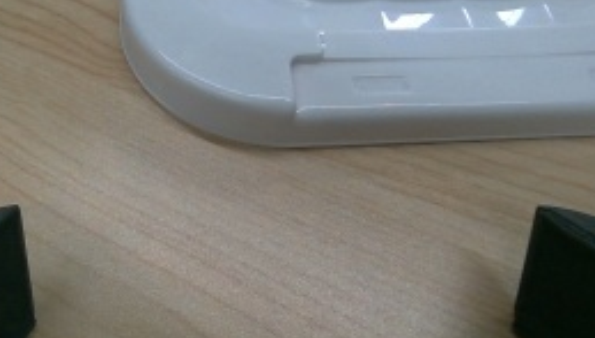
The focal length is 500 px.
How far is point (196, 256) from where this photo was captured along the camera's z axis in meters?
0.098

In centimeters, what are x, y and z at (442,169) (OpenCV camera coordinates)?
(3.1, 0.0, 11.5)

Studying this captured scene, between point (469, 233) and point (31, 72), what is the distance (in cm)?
10.7

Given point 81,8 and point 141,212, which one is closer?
point 141,212

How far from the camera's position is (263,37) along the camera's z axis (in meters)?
0.112

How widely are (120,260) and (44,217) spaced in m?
0.019

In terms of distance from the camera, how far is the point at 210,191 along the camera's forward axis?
0.346 ft

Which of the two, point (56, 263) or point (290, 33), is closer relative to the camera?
point (56, 263)

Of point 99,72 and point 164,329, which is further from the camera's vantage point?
point 99,72

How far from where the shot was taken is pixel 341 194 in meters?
0.109

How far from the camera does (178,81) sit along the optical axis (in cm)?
10.6

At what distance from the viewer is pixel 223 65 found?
4.22 inches

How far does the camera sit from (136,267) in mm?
95

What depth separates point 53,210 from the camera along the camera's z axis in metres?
0.099

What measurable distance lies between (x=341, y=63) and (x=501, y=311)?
0.060 meters

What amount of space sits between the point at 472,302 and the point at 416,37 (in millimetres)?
60

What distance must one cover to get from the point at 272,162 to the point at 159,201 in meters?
0.026

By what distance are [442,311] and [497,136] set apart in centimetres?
4.4

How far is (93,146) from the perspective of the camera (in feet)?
0.353

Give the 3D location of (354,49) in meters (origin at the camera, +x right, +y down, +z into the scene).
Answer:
(0.012, -0.027, 0.116)

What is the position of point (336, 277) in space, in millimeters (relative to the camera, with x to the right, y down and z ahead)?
(7, 21, 100)
